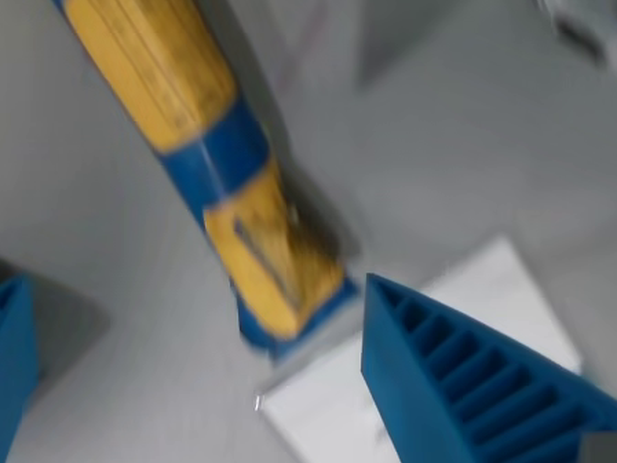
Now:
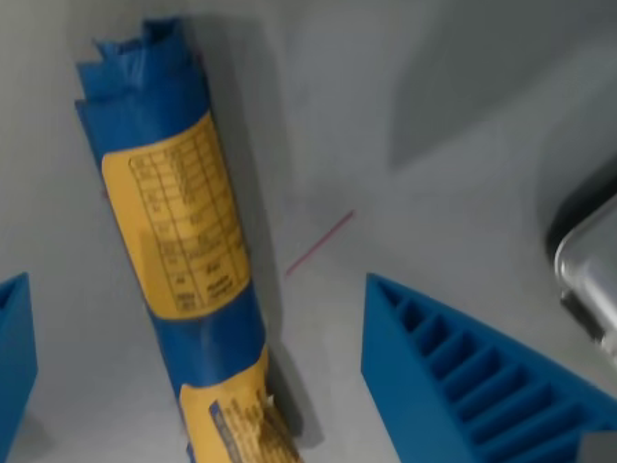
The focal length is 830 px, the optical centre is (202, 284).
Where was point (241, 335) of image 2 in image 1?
[241, 143]
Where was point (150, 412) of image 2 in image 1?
[190, 264]
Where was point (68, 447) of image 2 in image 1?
[123, 317]
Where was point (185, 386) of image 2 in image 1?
[205, 211]
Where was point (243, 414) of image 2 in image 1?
[267, 226]
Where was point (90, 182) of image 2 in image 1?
[69, 47]
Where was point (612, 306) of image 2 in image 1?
[605, 17]
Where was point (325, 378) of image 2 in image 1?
[347, 184]
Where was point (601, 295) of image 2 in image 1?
[591, 9]
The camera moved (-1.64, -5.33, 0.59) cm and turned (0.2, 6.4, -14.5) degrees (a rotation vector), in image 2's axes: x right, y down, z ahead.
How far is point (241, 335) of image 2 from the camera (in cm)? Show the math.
Match in image 1: (241, 143)
Lens distortion: small
With the camera's turn undone = (241, 143) rotated by (-0.2, -6.4, 14.5) degrees = (183, 149)
Parallax in y = 149 − 335 = -186 px
Pixels from centre = 149 − 284 = -135 px
Depth = (focal length × move down − pixels from centre × move ahead) / parallax = (830 × (-5.33) − (-135) × 0.59) / (-186) = (-4423.9 − (-79.65)) / (-186) = -4344.25 / (-186) = 23.4 cm
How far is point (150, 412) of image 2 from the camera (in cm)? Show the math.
Match in image 1: (190, 264)
Lens distortion: small
With the camera's turn undone = (190, 264) rotated by (-0.2, -6.4, 14.5) degrees = (103, 253)
Parallax in y = 253 − 412 = -159 px
Pixels from centre = 253 − 284 = -31 px
Depth = (focal length × move down − pixels from centre × move ahead) / parallax = (830 × (-5.33) − (-31) × 0.59) / (-159) = (-4423.9 − (-18.29)) / (-159) = -4405.61 / (-159) = 27.7 cm
